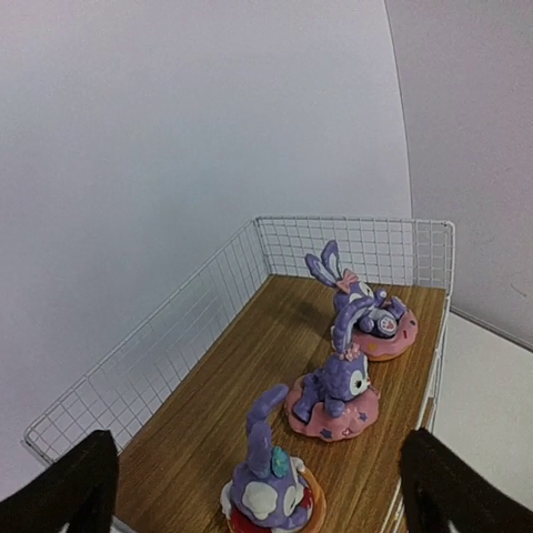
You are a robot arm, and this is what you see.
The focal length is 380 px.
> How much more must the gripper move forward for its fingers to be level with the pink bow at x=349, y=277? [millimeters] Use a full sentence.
In the pointing direction, the distance still to close between the jaws and the pink bow at x=349, y=277 is 187 mm.
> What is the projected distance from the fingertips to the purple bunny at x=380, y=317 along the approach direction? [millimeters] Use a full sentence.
For the fingertips to be even with the purple bunny at x=380, y=317, the arm must advance 168 mm.
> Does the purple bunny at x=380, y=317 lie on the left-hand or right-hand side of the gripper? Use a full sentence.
To line up with the purple bunny at x=380, y=317, the gripper must shift right.
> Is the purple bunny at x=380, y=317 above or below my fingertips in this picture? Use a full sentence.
In the picture, the purple bunny at x=380, y=317 is above the fingertips.
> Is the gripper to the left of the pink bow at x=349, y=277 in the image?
yep
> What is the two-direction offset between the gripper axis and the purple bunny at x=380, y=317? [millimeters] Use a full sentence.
The in-plane displacement from the gripper axis to the purple bunny at x=380, y=317 amounts to 90 mm right and 68 mm down.
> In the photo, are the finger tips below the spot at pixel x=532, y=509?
Nope.
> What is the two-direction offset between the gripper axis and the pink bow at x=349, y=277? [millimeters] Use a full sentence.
The sideways and vertical offset from the gripper's axis to the pink bow at x=349, y=277 is 67 mm right and 44 mm down.
